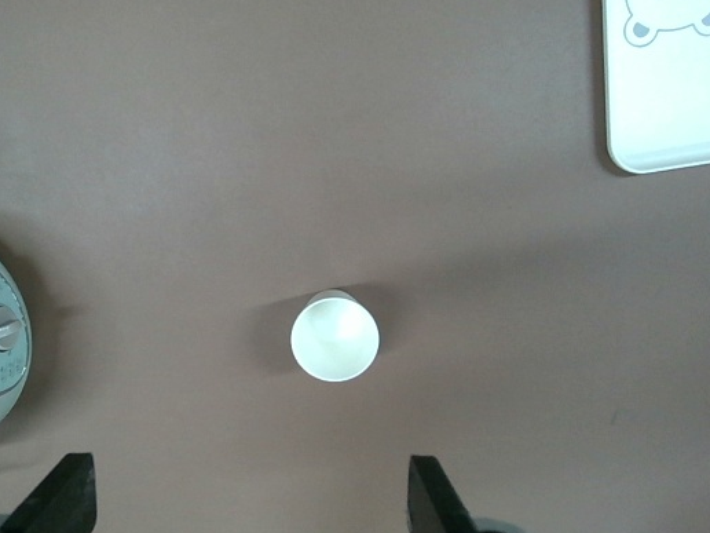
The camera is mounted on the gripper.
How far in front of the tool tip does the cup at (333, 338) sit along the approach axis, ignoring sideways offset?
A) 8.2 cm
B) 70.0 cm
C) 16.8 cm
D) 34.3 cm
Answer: D) 34.3 cm
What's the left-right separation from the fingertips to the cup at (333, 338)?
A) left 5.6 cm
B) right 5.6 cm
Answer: B) right 5.6 cm
